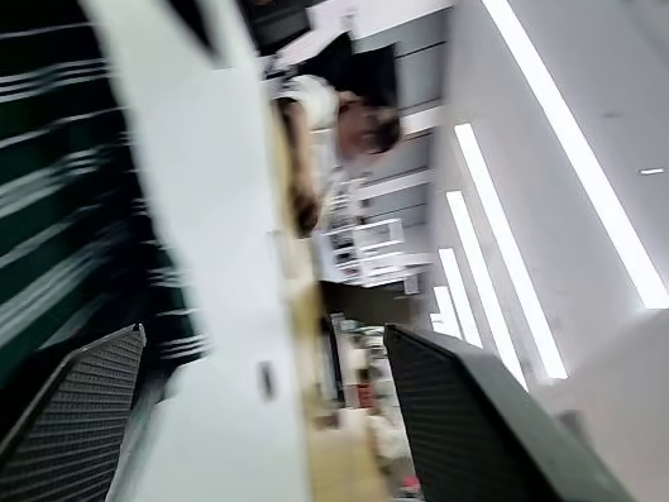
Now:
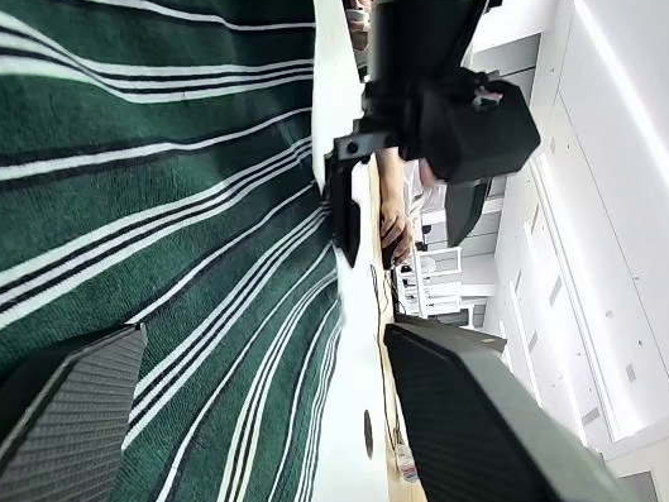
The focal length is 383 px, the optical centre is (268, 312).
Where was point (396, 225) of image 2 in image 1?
[308, 198]
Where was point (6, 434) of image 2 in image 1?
on the gripper
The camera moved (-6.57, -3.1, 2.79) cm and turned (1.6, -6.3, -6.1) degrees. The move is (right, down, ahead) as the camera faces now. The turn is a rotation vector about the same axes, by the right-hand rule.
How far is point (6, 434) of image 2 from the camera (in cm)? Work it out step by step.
Same point in image 1: it moves with the camera, so can't triangulate
Depth by eye ≈ 5.5 cm
